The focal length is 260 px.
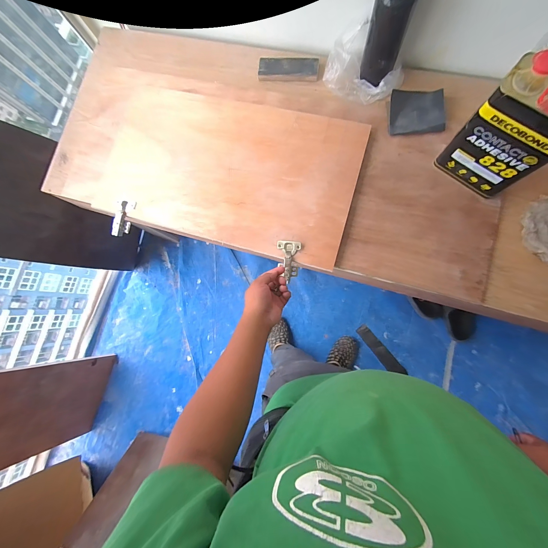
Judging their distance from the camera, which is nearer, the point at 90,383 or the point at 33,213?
the point at 33,213

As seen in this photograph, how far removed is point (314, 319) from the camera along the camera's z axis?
127.9 centimetres

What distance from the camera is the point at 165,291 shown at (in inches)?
54.03

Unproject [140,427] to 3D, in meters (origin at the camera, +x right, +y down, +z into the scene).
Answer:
(-0.678, 0.776, 1.335)

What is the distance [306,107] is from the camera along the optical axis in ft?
2.49

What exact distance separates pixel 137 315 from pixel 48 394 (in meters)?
0.46

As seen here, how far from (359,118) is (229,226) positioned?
476 mm

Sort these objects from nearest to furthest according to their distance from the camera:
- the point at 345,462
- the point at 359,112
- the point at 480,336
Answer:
the point at 345,462
the point at 359,112
the point at 480,336

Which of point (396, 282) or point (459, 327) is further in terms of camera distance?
point (459, 327)

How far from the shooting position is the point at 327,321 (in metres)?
1.26

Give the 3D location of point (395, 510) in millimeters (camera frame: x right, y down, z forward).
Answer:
(78, 152, 169)

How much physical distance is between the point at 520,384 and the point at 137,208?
1.62 meters

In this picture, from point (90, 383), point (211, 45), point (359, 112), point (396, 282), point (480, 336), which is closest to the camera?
point (396, 282)

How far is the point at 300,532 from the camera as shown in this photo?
0.15 metres

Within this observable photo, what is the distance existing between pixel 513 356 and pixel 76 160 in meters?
1.82

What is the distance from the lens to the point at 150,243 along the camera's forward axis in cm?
140.0

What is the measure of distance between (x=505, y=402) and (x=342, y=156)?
4.066 ft

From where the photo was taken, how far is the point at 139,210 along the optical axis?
742 millimetres

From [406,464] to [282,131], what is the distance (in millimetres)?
752

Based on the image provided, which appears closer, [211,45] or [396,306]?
[211,45]

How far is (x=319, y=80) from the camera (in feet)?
2.48

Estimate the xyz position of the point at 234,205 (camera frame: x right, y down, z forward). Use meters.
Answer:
(-0.106, -0.186, 0.711)

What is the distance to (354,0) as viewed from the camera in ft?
2.25
